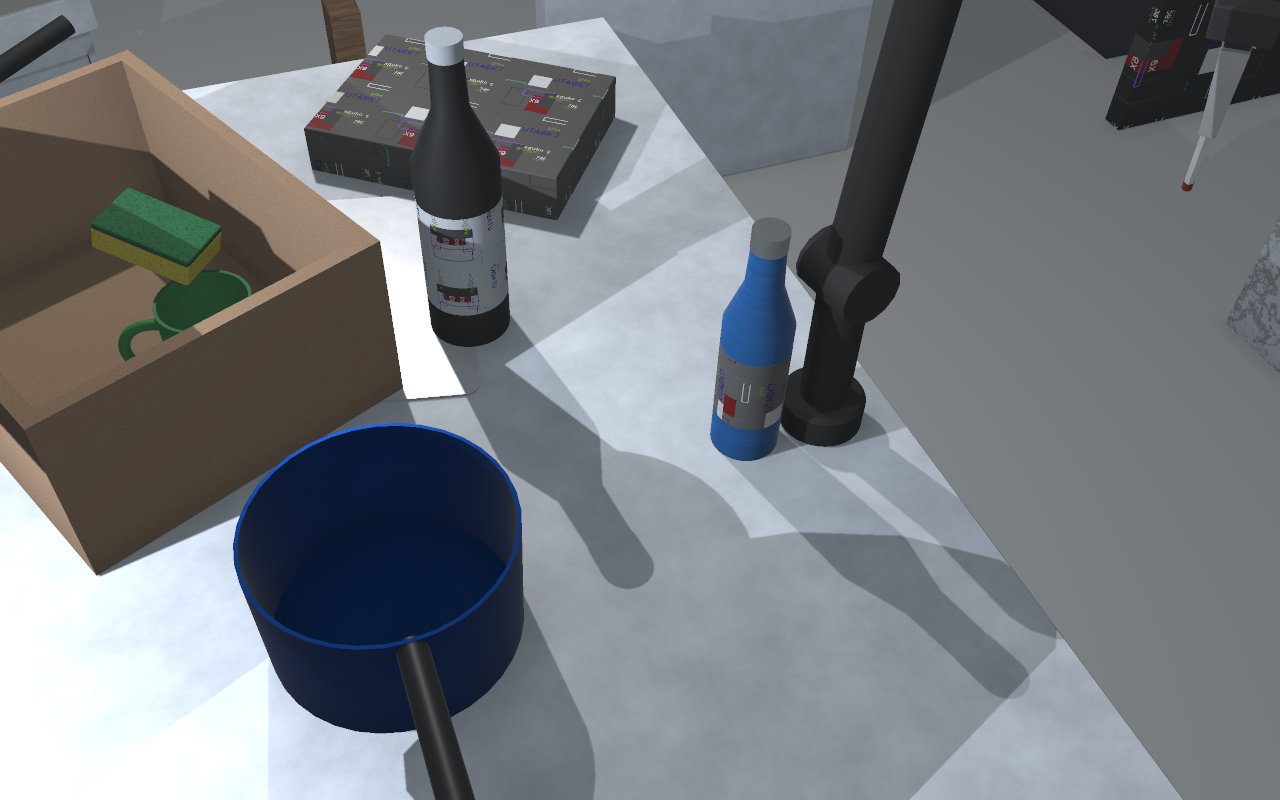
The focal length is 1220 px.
Q: Say the depth of the pencil at 1195,163.
[1] 27.0 in
[2] 46.4 in
A: [2]
Q: How far away from the viewer does the bottle at 755,350 sit?
[1] 20.6 in
[2] 38.1 in
[3] 70.3 in
[4] 130.0 in
A: [2]
Q: What distance separates the box at 506,97 from the camera?
[1] 11.6 in
[2] 114.0 in
[3] 53.2 in
[4] 24.8 in
A: [3]
Q: What's the range from the camera to point 834,592?
[1] 153.7 in
[2] 19.0 in
[3] 76.6 in
[4] 38.2 in
A: [4]
